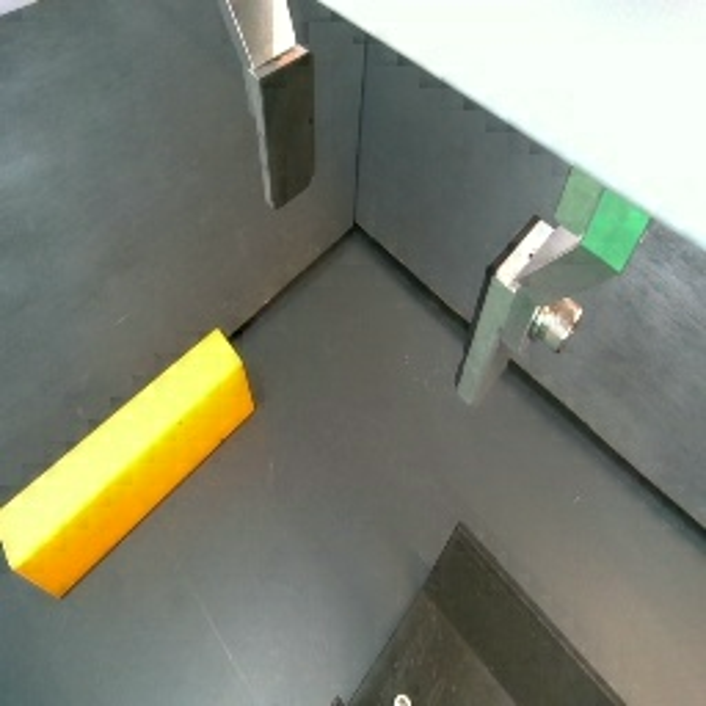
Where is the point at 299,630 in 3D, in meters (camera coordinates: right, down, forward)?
(-0.027, 0.124, 0.259)

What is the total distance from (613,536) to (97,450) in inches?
13.03

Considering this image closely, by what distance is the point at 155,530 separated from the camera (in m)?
0.287

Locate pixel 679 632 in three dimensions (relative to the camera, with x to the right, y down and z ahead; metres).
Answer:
(0.200, 0.124, 0.256)

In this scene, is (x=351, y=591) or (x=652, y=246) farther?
(x=652, y=246)

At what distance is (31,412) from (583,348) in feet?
1.259

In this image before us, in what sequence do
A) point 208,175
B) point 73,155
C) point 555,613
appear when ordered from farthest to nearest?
point 208,175 → point 73,155 → point 555,613

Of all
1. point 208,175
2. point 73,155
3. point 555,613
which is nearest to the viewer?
point 555,613

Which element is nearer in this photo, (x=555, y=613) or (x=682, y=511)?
(x=555, y=613)

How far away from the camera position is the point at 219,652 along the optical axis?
0.832 ft

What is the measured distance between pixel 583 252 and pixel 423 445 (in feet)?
0.742

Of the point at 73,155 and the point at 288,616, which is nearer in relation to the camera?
the point at 288,616

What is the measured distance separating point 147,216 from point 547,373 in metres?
0.310

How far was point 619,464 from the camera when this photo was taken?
30.6cm

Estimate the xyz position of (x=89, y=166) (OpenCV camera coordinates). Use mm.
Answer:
(-176, -98, 295)

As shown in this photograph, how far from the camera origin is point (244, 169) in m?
0.350

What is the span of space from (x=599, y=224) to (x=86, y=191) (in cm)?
31.4

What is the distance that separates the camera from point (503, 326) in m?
0.118

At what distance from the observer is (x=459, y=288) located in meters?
0.359

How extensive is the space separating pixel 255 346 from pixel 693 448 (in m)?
0.315

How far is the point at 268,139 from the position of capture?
0.151m

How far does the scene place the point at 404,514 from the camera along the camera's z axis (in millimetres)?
291

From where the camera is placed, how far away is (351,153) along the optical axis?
40.3 cm
